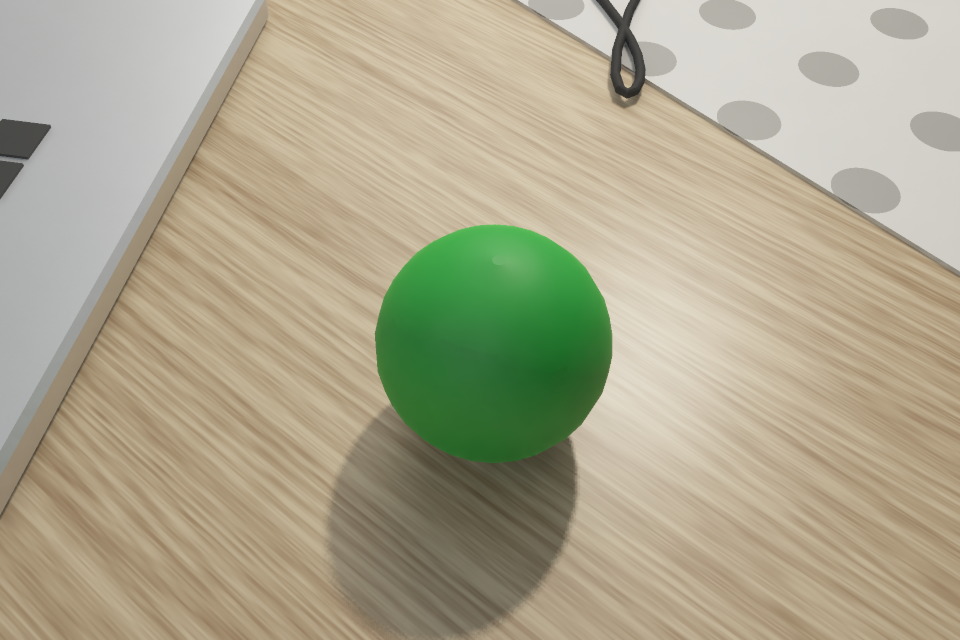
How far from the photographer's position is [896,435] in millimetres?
257

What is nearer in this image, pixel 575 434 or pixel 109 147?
pixel 575 434

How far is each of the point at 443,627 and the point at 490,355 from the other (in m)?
0.063

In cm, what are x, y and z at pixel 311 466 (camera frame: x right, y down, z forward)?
(-4.2, 3.7, 24.5)

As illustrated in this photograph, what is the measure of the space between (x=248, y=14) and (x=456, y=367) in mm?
205

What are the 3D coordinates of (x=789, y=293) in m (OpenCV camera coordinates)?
(0.091, -0.008, 0.289)

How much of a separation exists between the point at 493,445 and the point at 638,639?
0.054 metres

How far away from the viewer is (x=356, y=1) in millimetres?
385

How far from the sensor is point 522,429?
216 millimetres

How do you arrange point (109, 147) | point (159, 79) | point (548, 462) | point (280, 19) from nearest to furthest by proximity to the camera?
point (548, 462) → point (109, 147) → point (159, 79) → point (280, 19)

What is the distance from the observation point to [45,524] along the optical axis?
9.17 inches

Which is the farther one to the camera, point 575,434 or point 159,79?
point 159,79

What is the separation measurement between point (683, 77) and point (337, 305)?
0.526ft

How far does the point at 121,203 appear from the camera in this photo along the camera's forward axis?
0.288 m

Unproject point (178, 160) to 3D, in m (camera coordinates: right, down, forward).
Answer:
(-0.094, -0.050, 0.307)

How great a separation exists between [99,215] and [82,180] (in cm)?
1.7

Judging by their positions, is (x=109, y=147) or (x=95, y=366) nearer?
(x=95, y=366)

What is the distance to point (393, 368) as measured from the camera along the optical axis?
0.723ft

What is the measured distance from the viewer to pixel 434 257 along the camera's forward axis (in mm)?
221

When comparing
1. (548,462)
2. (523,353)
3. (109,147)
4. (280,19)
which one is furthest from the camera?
(280,19)

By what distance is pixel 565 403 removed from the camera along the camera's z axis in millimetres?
217

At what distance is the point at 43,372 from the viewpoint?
0.811 ft
